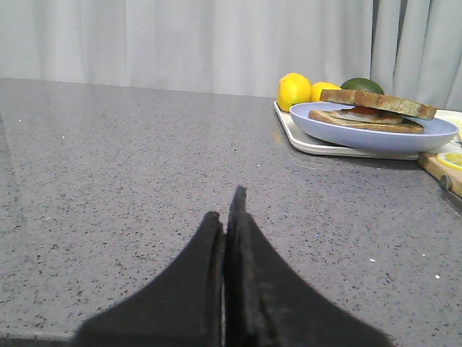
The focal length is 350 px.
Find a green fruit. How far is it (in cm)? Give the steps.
Location: (358, 83)
Endpoints: (344, 82), (380, 87)
Size in the image = √((380 − 344)² + (87 − 82)²) = 36 px
Physical size ≈ 6.4 cm
Distance from the camera = focal length × physical size / size in the image = 350 × 6.4 / 36 = 62.2 cm
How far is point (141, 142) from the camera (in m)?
0.463
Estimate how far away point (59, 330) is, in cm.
19.0
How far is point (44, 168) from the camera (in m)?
0.372
